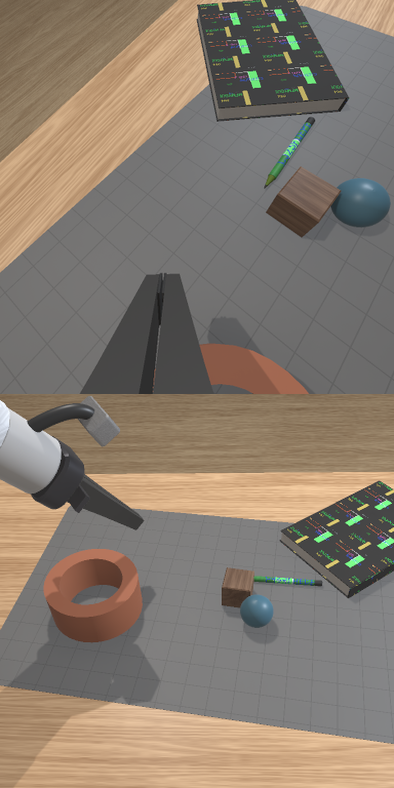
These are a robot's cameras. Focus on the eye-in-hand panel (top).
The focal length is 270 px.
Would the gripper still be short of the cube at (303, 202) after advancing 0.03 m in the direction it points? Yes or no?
yes

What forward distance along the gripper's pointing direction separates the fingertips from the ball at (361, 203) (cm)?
The ball at (361, 203): 7.9 cm.

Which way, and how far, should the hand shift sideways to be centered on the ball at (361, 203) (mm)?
Should be 143 mm right.

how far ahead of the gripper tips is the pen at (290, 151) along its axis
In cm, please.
The pen at (290, 151): 14.5 cm.

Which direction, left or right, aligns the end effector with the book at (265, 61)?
Pretty sure it's right.

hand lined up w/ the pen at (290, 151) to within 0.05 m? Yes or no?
no

